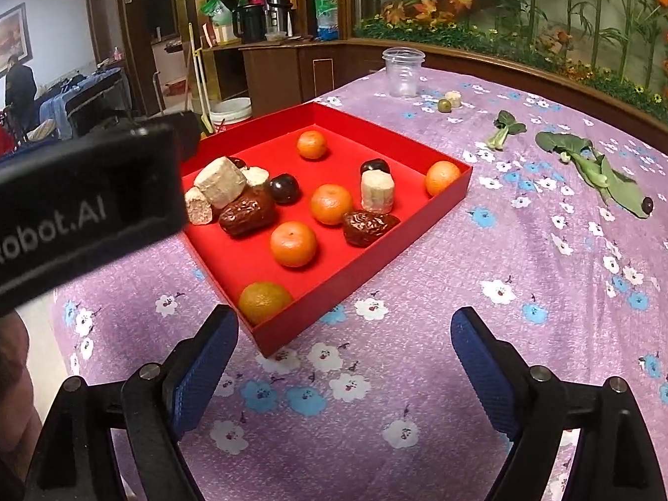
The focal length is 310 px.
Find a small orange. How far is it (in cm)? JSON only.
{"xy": [333, 201], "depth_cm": 23.7}
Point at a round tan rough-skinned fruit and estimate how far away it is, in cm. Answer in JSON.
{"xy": [261, 300], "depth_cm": 16.4}
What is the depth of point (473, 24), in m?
1.06
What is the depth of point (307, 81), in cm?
146.9
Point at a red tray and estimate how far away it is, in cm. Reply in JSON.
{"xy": [263, 143], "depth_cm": 36.3}
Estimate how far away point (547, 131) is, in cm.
42.4
